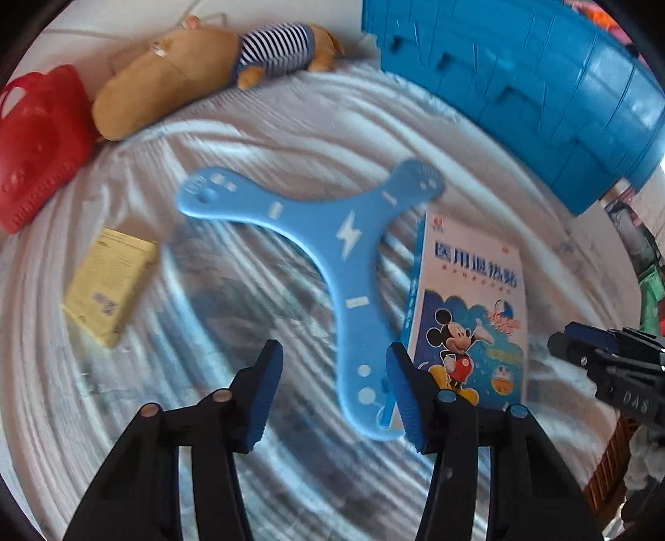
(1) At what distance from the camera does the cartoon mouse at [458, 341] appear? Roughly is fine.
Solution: Depth: 14 cm.
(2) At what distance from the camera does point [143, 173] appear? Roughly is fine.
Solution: Depth: 24 cm.
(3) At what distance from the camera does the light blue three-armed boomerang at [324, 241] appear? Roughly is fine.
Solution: Depth: 19 cm.
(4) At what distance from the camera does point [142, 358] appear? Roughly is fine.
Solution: Depth: 15 cm.
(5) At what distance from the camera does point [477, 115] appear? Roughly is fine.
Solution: Depth: 31 cm.
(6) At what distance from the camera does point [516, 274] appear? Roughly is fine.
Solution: Depth: 17 cm.
